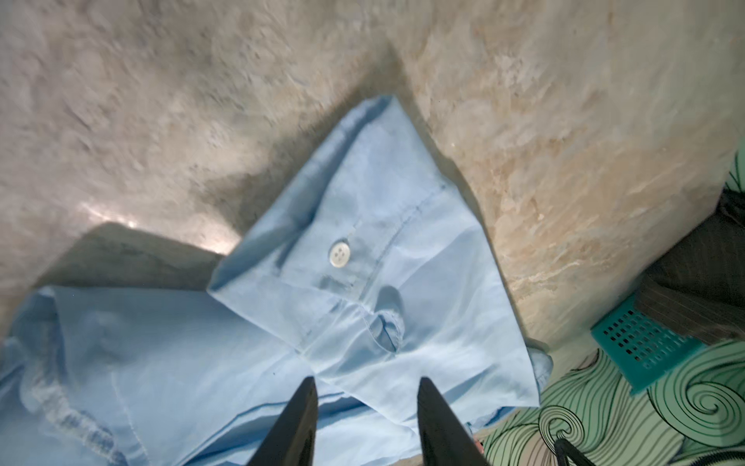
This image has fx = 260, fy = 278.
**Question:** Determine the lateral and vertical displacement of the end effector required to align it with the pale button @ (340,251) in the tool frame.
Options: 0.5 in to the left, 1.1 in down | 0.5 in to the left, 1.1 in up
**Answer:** 0.5 in to the left, 1.1 in up

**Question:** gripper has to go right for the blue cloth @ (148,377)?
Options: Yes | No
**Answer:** No

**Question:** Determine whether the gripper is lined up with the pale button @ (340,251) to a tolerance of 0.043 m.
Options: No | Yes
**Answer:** Yes

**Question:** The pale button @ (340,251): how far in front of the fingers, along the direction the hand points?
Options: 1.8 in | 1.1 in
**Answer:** 1.8 in

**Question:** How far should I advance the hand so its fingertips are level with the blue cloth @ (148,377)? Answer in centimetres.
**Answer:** 0.9 cm

